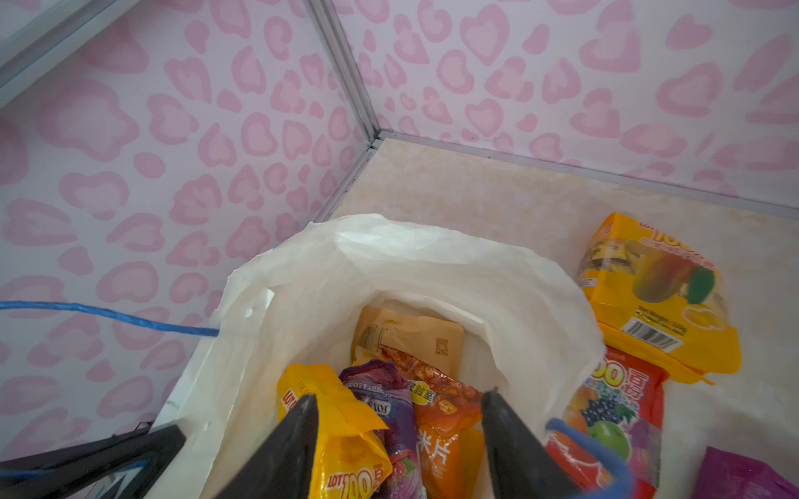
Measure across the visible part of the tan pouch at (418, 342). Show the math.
True size ≈ 14.9 cm
Edges: (355, 333), (462, 349)
Size in pixels = √((462 - 355)² + (349 - 333)²) = 108 px
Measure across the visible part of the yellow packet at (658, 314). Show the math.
True size ≈ 13.1 cm
Edges: (637, 357), (693, 250)
Size in pixels = √((693 - 637)² + (357 - 250)²) = 121 px
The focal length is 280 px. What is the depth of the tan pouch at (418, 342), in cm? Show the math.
Depth = focal length × true size / size in pixels = 280 × 14.9 / 108 = 38.6 cm
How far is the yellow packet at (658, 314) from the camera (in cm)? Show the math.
Depth = focal length × true size / size in pixels = 280 × 13.1 / 121 = 30.3 cm
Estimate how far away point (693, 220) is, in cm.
38.4
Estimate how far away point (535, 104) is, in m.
0.45
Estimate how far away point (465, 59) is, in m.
0.46
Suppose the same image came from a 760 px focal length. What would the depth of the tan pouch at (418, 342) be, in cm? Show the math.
Depth = focal length × true size / size in pixels = 760 × 14.9 / 108 = 104.9 cm
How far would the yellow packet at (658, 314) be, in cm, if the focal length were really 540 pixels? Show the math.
Depth = focal length × true size / size in pixels = 540 × 13.1 / 121 = 58.5 cm
